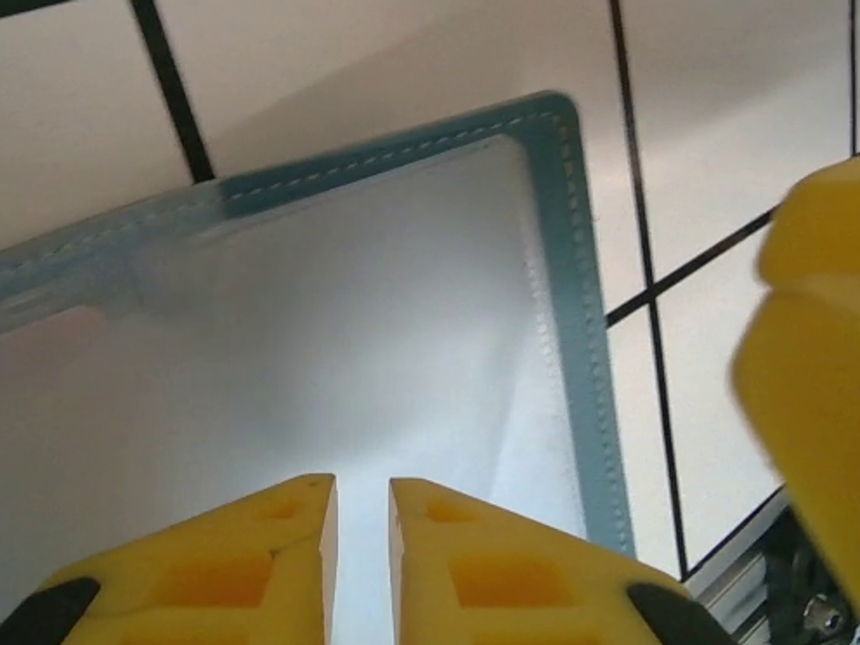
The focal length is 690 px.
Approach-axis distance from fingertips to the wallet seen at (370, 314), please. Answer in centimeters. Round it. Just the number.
3
